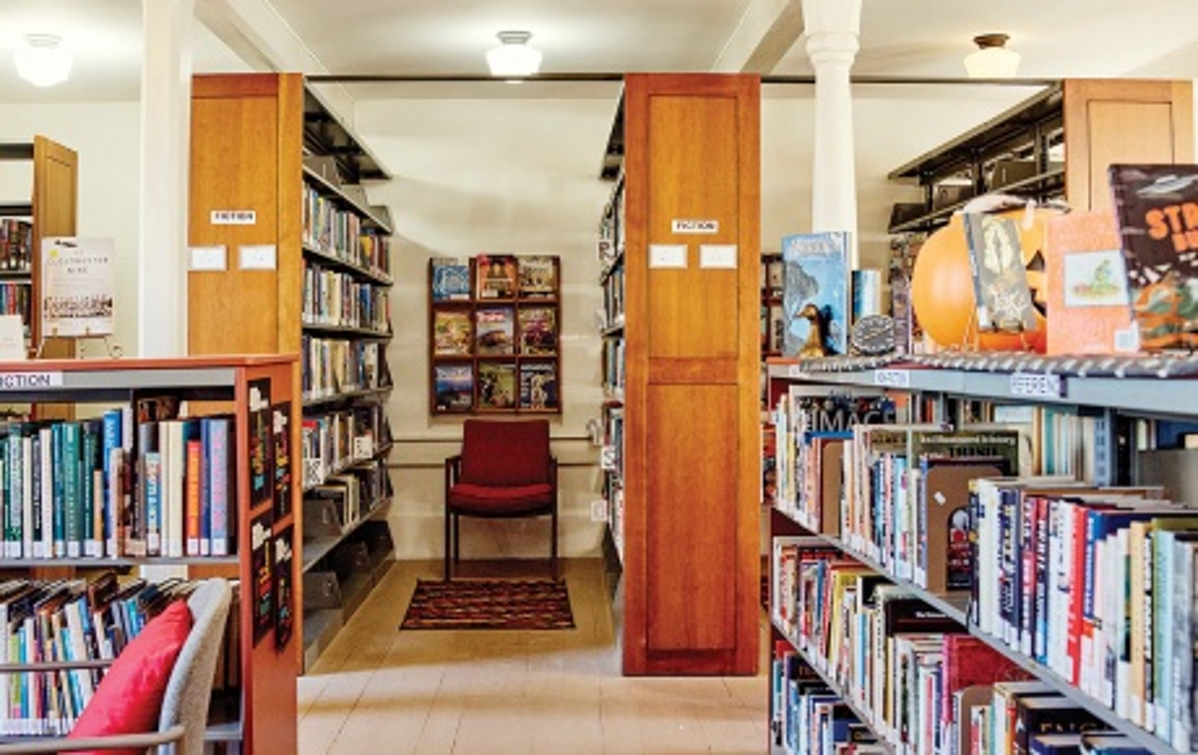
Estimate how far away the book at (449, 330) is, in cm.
803.1
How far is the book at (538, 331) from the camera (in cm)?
803.9
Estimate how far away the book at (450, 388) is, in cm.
804.7
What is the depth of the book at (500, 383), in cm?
805.5
